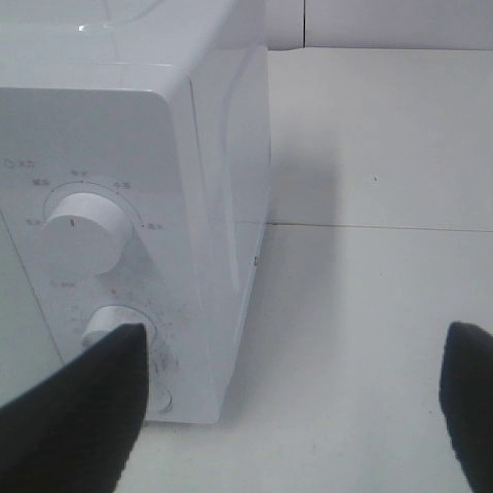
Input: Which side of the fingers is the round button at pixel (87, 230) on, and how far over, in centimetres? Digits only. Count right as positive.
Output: -9.3
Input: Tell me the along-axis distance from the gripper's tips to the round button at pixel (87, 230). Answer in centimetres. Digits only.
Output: 12.1
